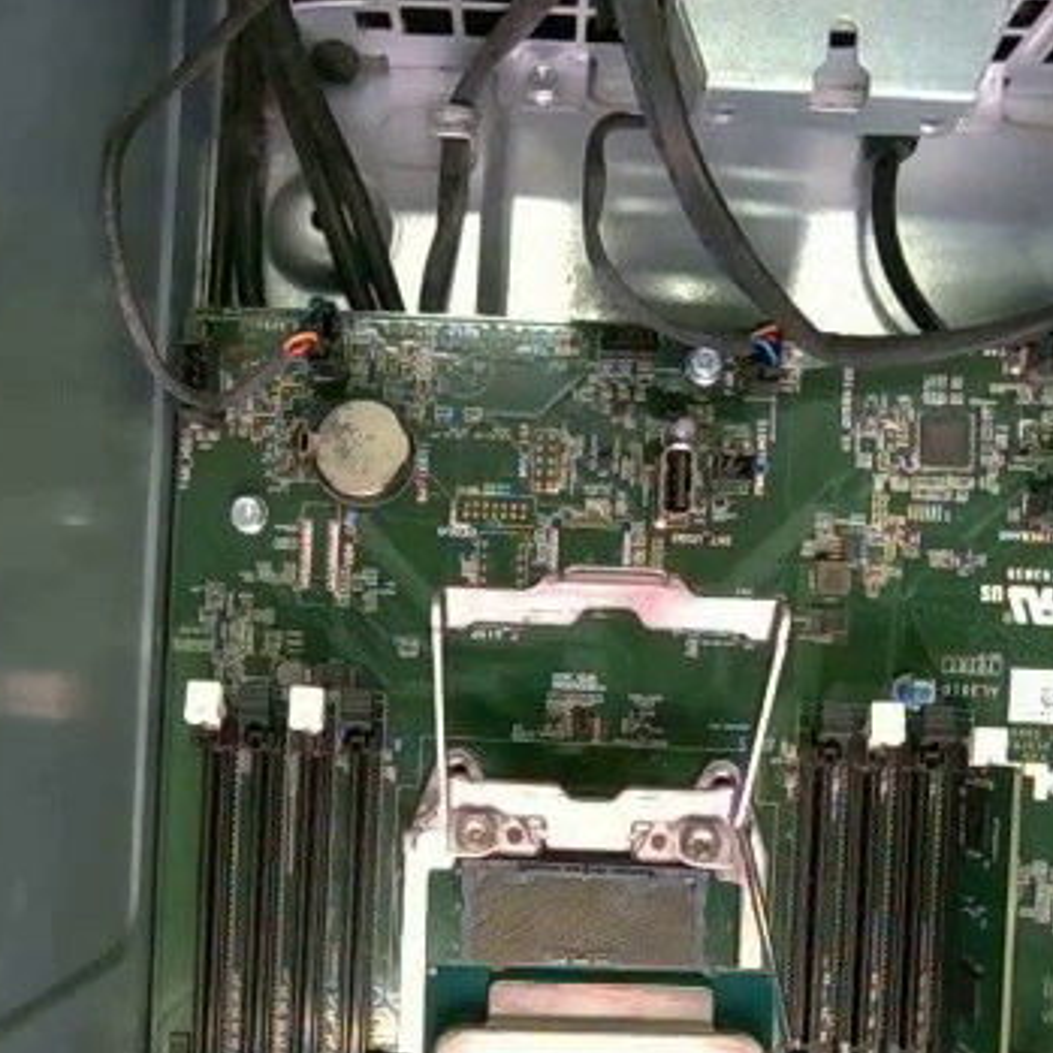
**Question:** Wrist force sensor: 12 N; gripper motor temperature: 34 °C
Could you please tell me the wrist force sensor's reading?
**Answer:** 12 N

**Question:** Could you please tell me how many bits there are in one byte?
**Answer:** Eight bits

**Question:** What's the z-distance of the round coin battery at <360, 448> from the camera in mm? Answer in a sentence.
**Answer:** The photo places the round coin battery at <360, 448> at a depth of 248 millimeters.

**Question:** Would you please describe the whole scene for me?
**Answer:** The photo looks down into an open metal computer chassis with a green circuit board inside. A processor socket with a raised metal frame sits near the bottom centre, with memory slots on both sides. Several dark cables run across the top in front of a shiny metal panel.

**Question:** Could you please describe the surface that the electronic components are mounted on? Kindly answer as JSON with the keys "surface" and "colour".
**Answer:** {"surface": "circuit board", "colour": "green"}

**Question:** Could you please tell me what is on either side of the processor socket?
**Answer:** There are dark memory slots on both the left and right sides of the processor socket.

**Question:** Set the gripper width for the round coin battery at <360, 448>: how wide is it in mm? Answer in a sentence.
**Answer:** From the image, the width of the round coin battery at <360, 448> is estimated at 21 millimeters.

